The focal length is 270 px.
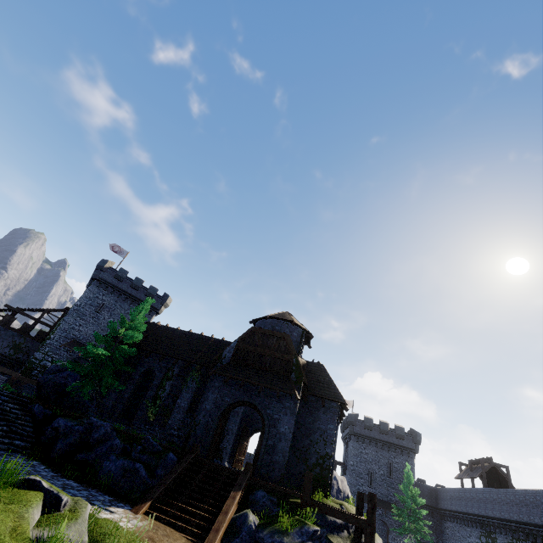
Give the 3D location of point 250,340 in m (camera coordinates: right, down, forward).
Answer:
(-1.59, 5.30, 20.83)

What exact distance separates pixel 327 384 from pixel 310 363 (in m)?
2.62

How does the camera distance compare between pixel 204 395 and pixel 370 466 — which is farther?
pixel 370 466

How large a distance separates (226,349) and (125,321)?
9.01 meters

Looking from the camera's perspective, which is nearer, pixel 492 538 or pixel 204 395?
pixel 204 395

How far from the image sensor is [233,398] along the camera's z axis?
1830 centimetres

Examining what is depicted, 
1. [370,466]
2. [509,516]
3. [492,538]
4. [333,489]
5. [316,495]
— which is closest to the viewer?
[316,495]

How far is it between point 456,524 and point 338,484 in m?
28.2

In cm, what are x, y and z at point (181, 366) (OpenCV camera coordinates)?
(-765, 801, 2300)

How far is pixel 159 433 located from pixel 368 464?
3900 cm

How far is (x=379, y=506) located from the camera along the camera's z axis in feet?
132

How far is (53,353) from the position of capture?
33.8 metres

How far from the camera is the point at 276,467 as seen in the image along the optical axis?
15750 millimetres

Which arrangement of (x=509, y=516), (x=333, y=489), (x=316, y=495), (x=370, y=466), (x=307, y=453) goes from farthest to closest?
1. (x=370, y=466)
2. (x=509, y=516)
3. (x=333, y=489)
4. (x=307, y=453)
5. (x=316, y=495)

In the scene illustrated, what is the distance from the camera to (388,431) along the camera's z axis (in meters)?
45.6

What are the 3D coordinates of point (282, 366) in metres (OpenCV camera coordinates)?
(0.76, 6.78, 19.45)

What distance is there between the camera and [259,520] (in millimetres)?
11492

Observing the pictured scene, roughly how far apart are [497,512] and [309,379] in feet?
93.2

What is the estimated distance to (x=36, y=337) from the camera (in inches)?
1396

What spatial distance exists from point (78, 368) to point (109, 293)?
2351 cm

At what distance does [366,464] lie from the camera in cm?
4384

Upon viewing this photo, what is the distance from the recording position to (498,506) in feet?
96.1

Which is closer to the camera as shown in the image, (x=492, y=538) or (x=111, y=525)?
(x=111, y=525)
